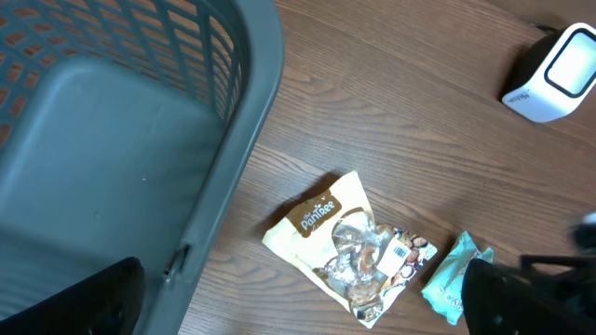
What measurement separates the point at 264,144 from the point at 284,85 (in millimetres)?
94

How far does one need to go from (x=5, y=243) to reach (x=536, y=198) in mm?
770

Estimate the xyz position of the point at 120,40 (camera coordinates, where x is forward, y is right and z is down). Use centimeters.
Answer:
(29.2, -17.5, -12.5)

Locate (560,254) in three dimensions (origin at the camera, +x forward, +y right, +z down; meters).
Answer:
(0.504, 0.439, 0.145)

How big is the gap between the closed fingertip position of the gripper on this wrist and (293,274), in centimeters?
35.6

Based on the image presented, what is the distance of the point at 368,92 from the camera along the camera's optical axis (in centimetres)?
46.6

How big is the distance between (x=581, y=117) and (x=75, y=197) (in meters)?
0.808

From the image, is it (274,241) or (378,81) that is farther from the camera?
(378,81)

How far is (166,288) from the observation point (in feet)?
0.492

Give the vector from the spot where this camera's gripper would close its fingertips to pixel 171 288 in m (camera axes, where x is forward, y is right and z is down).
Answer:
(0.055, -0.063, 0.027)

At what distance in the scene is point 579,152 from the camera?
52.5 centimetres

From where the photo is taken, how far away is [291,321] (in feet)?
1.397

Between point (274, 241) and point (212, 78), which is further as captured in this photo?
point (274, 241)

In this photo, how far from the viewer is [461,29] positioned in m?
0.500

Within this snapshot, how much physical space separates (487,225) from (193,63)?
19.34 inches

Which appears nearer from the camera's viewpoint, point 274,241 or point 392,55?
point 274,241

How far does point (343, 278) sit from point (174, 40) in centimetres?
34.9

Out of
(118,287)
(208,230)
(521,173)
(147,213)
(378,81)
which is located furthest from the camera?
(521,173)

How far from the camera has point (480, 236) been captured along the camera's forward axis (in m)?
0.483

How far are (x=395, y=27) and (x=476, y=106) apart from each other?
0.611 ft

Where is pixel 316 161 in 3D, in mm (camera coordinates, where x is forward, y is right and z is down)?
(446, 24, -10)

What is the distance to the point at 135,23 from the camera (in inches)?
9.77

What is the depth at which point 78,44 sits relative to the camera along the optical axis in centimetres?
33.9

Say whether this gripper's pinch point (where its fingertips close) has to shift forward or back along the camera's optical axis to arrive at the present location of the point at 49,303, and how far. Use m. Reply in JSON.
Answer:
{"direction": "back", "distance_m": 0.029}

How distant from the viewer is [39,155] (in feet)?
1.234

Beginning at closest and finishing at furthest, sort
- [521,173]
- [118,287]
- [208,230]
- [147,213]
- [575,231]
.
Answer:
[118,287]
[208,230]
[575,231]
[147,213]
[521,173]

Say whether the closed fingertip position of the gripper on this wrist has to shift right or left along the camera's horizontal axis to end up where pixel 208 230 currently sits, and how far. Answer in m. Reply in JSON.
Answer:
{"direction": "left", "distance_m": 0.045}
